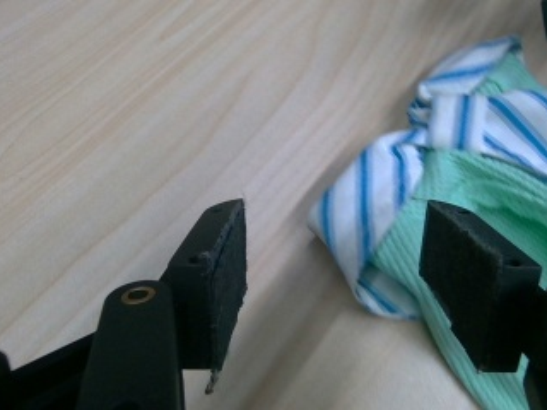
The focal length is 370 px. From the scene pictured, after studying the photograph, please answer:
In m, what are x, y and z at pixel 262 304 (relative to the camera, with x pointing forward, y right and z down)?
(0.137, -0.004, 0.037)

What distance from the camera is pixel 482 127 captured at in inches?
5.37

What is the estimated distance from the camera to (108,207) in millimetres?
152

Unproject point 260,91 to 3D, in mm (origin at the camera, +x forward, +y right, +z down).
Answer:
(176, -6, -54)

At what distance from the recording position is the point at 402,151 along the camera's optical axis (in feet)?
0.445

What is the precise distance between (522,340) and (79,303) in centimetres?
13.6

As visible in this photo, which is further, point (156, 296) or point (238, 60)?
point (238, 60)

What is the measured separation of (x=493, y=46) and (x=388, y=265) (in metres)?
0.115

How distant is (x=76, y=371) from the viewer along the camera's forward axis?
0.214ft

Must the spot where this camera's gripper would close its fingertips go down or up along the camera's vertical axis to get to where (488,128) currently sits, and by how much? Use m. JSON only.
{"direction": "up", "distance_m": 0.037}

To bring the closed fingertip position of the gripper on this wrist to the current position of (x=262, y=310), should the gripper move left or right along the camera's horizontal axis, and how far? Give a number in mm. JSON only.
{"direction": "left", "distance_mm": 22}

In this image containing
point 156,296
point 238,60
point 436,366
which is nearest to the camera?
point 156,296

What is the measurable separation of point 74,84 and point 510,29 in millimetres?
229

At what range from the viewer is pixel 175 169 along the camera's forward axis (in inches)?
6.25

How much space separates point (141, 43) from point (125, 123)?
0.047 meters

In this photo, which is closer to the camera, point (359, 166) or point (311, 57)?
point (359, 166)

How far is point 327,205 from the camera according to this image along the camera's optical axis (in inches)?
5.22

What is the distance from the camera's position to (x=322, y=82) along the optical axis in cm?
17.9

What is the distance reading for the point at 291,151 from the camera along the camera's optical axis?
6.43 inches

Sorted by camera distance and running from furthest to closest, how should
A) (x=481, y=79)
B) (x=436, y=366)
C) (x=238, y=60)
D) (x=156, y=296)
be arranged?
1. (x=238, y=60)
2. (x=481, y=79)
3. (x=436, y=366)
4. (x=156, y=296)

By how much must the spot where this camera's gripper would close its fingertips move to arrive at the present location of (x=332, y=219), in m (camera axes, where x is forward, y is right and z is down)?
(0.019, 0.003, -0.002)

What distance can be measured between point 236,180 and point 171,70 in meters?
0.066

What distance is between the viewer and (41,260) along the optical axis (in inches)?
5.64

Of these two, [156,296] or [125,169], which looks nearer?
[156,296]

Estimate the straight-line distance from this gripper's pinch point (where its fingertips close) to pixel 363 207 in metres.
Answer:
0.023

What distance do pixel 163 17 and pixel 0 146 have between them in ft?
0.316

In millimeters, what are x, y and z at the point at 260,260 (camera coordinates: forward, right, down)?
(144, -5, 21)
